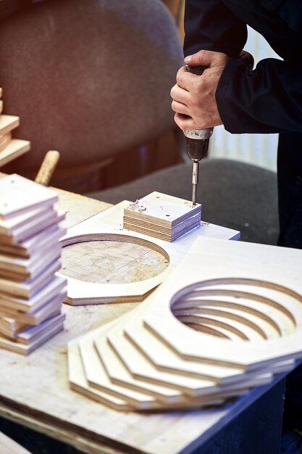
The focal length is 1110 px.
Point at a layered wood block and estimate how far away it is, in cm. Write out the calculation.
Position in the image: (162, 216)
Edge pixels: (124, 215), (200, 217)
Size in pixels = √((200 - 124)² + (217 - 215)²) = 76 px
Real size ≈ 10.6 cm
Distance = focal length × real size / size in pixels = 1110 × 10.6 / 76 = 154.8 cm
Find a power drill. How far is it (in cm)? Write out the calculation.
Position in the image: (196, 141)
Edge pixels: (195, 204), (198, 66)
Size in pixels = √((198 - 195)² + (204 - 66)²) = 138 px
Real size ≈ 18.8 cm
Distance = focal length × real size / size in pixels = 1110 × 18.8 / 138 = 151.2 cm
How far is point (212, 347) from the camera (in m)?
1.19
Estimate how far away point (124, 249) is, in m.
1.51
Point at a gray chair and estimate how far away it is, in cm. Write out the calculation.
Position in the image: (216, 195)
Edge pixels: (90, 194), (276, 205)
Size in pixels = √((276 - 90)² + (205 - 194)²) = 186 px
Real size ≈ 35.7 cm
Distance = focal length × real size / size in pixels = 1110 × 35.7 / 186 = 213.0 cm
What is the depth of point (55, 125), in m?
2.10
